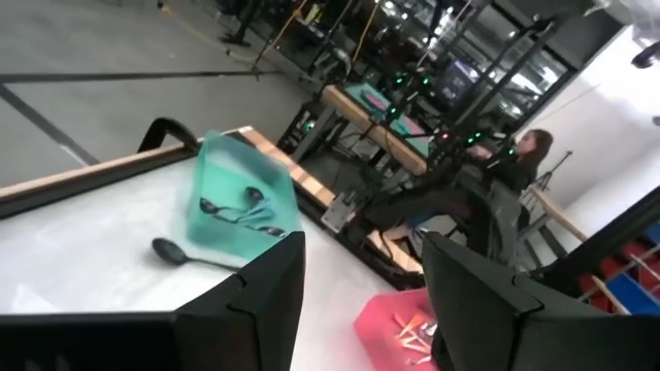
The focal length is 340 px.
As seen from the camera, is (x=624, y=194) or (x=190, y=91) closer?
(x=190, y=91)

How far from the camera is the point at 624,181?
391.0 centimetres

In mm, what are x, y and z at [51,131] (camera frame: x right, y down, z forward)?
(-1317, -268, 1539)

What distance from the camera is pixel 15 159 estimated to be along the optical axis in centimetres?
133.3

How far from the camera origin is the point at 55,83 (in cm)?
178.9

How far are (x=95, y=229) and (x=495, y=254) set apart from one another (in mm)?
491

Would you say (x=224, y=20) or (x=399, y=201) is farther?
(x=224, y=20)

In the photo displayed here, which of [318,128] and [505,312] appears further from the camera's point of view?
[318,128]

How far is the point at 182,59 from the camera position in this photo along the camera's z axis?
295.8 centimetres

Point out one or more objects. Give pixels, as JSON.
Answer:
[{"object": "person", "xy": [510, 179]}]

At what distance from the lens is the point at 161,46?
2910 mm

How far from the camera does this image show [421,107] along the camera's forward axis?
3.24 m

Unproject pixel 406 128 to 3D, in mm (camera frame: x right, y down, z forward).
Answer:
(541, -447, 2464)

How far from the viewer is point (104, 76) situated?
2109mm

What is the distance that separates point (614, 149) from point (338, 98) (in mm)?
4134

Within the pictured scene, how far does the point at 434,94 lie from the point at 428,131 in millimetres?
709

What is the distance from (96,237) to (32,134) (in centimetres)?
150.8

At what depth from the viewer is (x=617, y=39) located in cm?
400.7
